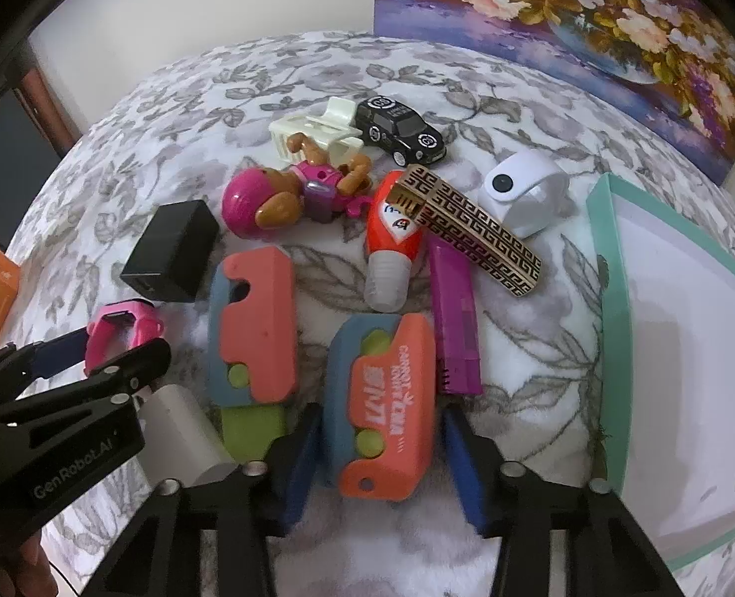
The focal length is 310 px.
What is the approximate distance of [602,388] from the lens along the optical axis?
11.5cm

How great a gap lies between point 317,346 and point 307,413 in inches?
1.39

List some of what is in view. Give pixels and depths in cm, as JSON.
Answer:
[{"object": "teal tray", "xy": [605, 298], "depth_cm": 12.7}, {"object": "orange-blue toy", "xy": [382, 403], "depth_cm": 10.1}]

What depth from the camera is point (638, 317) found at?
0.421ft

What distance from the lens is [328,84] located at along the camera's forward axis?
0.240 metres

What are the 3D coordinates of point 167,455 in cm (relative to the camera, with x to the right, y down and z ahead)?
(-8.1, 5.9, 9.1)

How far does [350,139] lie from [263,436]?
164 mm

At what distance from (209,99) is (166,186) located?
0.153 meters

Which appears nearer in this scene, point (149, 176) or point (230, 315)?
point (230, 315)

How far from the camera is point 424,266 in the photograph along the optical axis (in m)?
0.148

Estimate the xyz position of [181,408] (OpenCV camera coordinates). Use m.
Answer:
(-0.077, 0.043, 0.103)

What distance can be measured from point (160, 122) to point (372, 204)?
1.025ft

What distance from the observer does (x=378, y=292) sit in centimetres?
13.1

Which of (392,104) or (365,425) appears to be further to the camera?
(392,104)

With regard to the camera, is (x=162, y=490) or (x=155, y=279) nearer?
(x=162, y=490)

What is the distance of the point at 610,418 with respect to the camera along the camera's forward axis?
97 millimetres

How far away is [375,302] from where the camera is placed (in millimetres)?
131

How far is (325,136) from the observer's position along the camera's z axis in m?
0.154
